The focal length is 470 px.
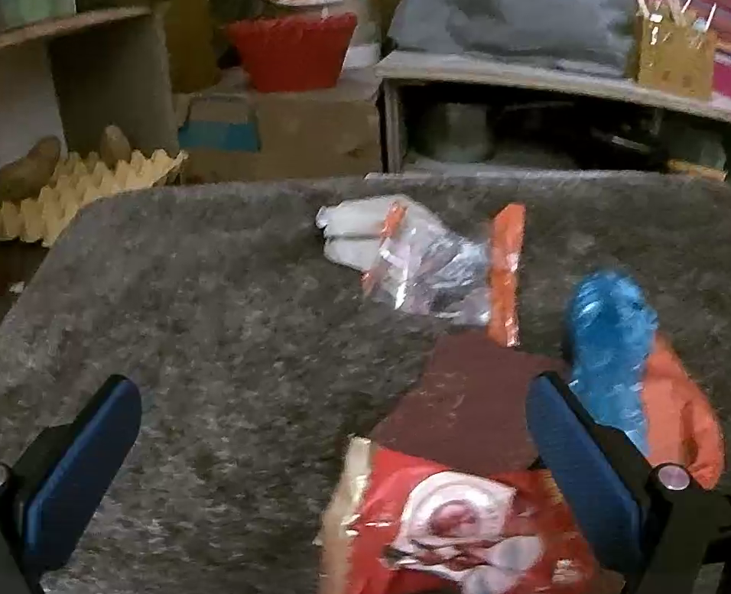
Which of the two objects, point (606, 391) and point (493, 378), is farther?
point (493, 378)

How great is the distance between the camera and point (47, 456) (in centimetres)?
7.0

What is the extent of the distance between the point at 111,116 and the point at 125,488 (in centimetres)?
73.8

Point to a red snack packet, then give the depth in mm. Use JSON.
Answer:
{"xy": [453, 540], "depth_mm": 136}

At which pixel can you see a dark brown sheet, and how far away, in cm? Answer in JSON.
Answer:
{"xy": [472, 410], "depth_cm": 19.7}

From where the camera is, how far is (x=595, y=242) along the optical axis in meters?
0.352

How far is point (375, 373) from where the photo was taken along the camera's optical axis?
0.251 meters

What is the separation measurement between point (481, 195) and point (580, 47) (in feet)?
1.809

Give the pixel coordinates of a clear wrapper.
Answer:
[423,265]

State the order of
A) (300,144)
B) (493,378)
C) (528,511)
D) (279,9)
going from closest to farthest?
(528,511) < (493,378) < (300,144) < (279,9)

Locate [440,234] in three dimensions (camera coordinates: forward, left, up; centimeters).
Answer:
(29.6, -4.8, 3.9)

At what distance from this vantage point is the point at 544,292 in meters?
0.303

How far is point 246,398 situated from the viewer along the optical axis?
234 mm

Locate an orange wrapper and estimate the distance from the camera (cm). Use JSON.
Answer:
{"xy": [687, 418], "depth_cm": 18.7}

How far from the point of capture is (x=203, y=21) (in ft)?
2.549

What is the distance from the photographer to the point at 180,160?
715 mm

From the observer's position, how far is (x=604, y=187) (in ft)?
1.406

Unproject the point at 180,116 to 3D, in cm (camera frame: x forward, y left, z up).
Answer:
(71.8, 31.3, 30.4)

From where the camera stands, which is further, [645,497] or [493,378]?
[493,378]

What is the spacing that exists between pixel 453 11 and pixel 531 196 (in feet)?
2.034

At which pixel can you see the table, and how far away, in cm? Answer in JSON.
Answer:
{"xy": [216, 311], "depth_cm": 29.1}

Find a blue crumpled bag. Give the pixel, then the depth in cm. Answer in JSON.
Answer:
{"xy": [610, 353], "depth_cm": 19.5}

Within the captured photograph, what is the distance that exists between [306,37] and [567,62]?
1.562 feet
